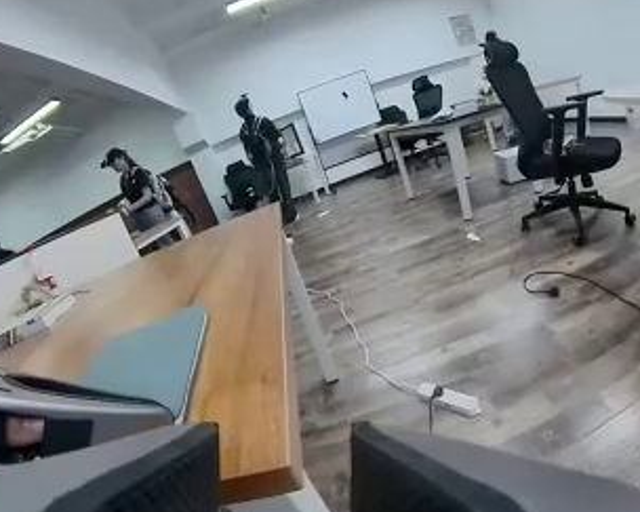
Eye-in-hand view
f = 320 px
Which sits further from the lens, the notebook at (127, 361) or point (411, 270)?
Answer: It would be point (411, 270).
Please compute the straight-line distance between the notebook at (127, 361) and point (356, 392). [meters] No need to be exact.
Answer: It comes to 1.03 meters.
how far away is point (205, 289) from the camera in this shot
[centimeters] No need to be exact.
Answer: 44 centimeters, roughly.
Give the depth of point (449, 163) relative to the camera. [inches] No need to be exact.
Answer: 172 inches, roughly.
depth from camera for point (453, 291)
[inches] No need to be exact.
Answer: Somewhere near 62 inches.
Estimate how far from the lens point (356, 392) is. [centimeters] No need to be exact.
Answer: Its depth is about 115 centimeters.
